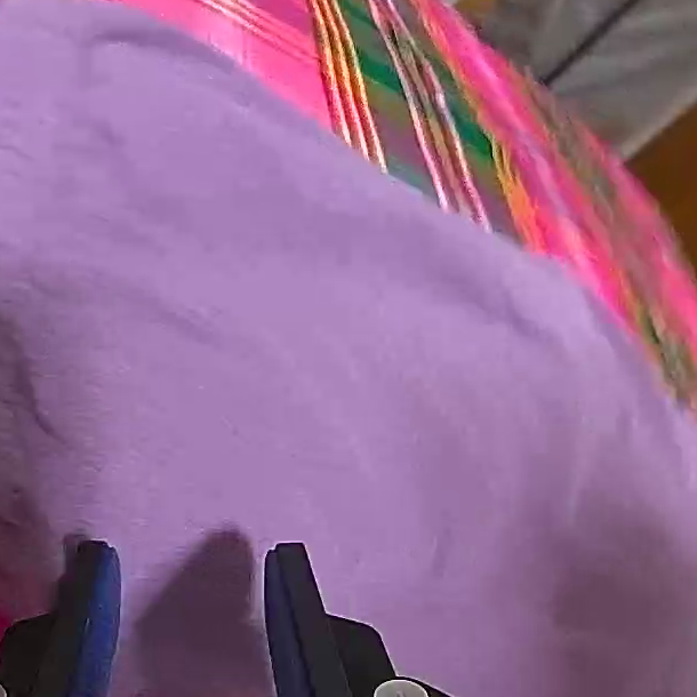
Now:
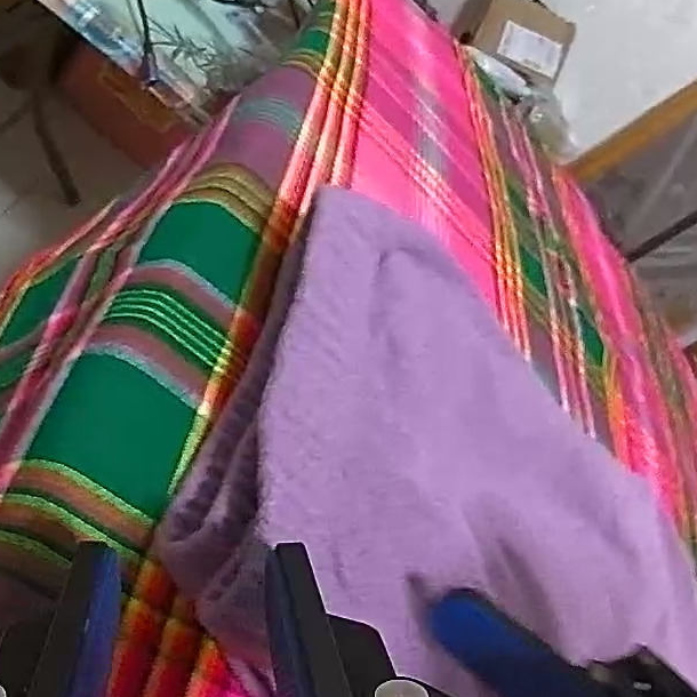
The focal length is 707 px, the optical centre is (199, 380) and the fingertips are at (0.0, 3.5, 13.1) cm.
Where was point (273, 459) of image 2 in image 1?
out of view
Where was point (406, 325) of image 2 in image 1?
[124, 109]
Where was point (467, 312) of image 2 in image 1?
[222, 87]
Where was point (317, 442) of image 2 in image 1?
out of view
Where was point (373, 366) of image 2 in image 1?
[77, 157]
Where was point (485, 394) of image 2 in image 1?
[264, 173]
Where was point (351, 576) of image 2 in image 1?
[67, 403]
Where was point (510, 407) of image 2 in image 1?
[306, 183]
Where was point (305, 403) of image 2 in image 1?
out of view
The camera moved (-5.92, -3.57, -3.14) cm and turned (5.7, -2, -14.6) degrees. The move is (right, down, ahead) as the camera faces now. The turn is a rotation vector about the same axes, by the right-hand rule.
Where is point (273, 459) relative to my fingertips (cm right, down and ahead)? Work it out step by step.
In image 1: out of view, so can't triangulate
Estimated depth ≈ 15.7 cm
Right of the camera = (x − centre x) × depth / focal length = (273 − 199) × 15.7 / 707 = 1.6 cm
Down from the camera = (y − centre y) × depth / focal length = (459 − 380) × 15.7 / 707 = 1.8 cm
From the fingertips = (right, down, depth) − fingertips = (1.6, 1.8, 15.7) − (0.0, 3.5, 13.1) = (1.6, -1.7, 2.6) cm
Between the fingers? no
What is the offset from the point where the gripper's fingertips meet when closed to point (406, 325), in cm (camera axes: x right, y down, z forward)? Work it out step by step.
In image 1: (124, 109)
Lens distortion: significant, but it mostly cancels in the depth
With the camera's turn undone = (124, 109) rotated by (-5.7, 2, 14.6) degrees = (210, 180)
Shift in x = 210 − 406 = -196 px
Pixels from centre = 210 − 199 = 11 px
Depth = (focal length × move right − pixels from centre × move ahead) / shift = (707 × (-5.92) − 11 × (-3.14)) / (-196) = (-4185.44 − (-34.54)) / (-196) = -4150.9 / (-196) = 21.2 cm
Right of the camera ≈ 6.4 cm
Down from the camera ≈ -1.7 cm
From the fingertips = (right, down, depth) − fingertips = (6.4, -1.7, 21.2) − (0.0, 3.5, 13.1) = (6.4, -5.2, 8.1) cm
Between the fingers? no
